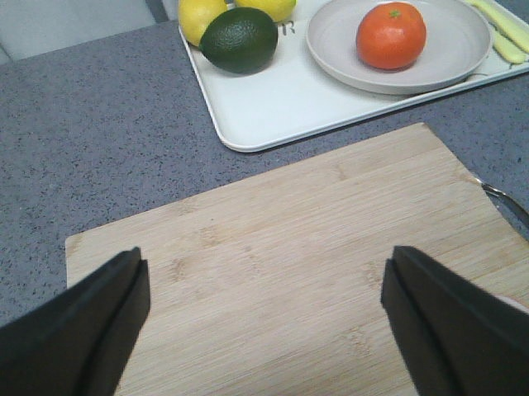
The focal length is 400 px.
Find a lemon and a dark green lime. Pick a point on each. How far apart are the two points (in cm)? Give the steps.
Lemon: at (197, 14), depth: about 46.3 cm
Dark green lime: at (240, 40), depth: about 42.7 cm
Gap across the image: about 6.6 cm
Depth gap = 46.3 - 42.7 = 3.6 cm
Straight-line distance = sqrt(gap across the image^2 + depth gap^2) = sqrt(6.6^2 + 3.6^2) = 7.5 cm
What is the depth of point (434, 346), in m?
0.093
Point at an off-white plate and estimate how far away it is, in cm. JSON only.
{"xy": [458, 45], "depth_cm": 47.0}
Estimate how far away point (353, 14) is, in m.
0.531
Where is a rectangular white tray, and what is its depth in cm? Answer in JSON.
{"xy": [289, 102], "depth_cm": 43.3}
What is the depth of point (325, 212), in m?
0.326
